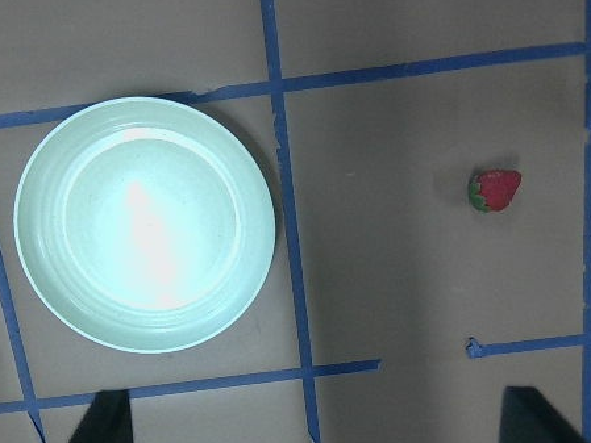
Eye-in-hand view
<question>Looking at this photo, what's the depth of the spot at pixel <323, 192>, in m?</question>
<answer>The range from the camera to the spot at pixel <323, 192> is 0.489 m.</answer>
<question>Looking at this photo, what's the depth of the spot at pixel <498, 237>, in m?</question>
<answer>The range from the camera to the spot at pixel <498, 237> is 0.505 m.</answer>
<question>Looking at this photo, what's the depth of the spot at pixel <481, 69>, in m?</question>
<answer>The range from the camera to the spot at pixel <481, 69> is 0.477 m.</answer>
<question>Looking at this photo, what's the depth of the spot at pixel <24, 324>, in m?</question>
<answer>The range from the camera to the spot at pixel <24, 324> is 0.497 m.</answer>
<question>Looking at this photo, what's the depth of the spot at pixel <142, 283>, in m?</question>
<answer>The range from the camera to the spot at pixel <142, 283> is 0.487 m.</answer>
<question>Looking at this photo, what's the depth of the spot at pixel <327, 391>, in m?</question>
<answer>The range from the camera to the spot at pixel <327, 391> is 0.524 m.</answer>
